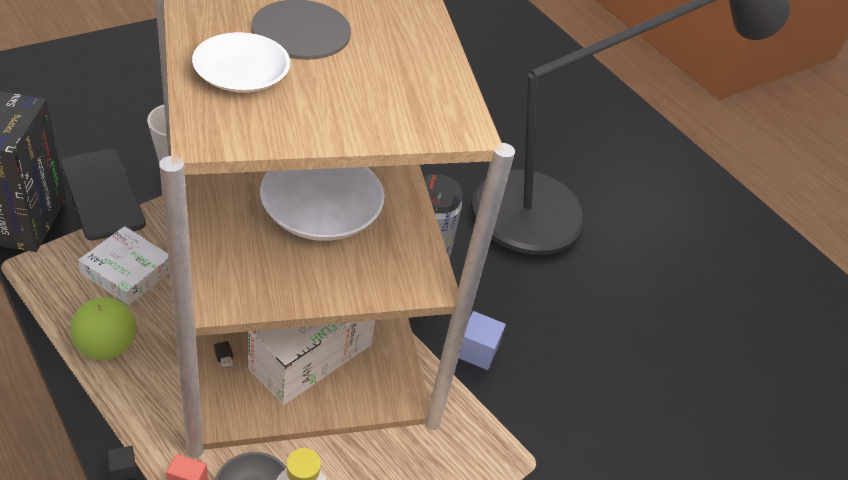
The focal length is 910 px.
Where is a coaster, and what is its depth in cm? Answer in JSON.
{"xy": [303, 28], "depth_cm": 81.4}
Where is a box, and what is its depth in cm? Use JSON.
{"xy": [125, 265], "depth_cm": 109.7}
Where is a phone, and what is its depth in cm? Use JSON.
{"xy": [102, 194], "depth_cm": 119.7}
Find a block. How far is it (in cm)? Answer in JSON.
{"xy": [122, 463], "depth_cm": 92.2}
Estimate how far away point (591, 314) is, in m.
1.183
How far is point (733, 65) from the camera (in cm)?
266.3
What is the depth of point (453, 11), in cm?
163.8
